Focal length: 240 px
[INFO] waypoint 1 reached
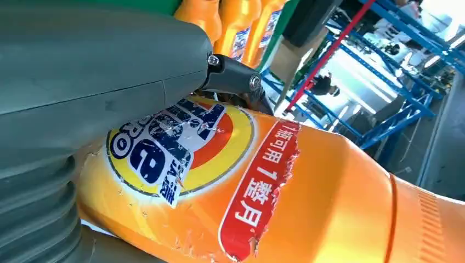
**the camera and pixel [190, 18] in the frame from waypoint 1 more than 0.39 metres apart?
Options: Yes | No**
No

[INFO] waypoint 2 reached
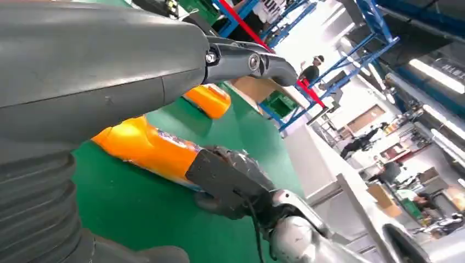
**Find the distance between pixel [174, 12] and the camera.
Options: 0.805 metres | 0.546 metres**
0.805 metres

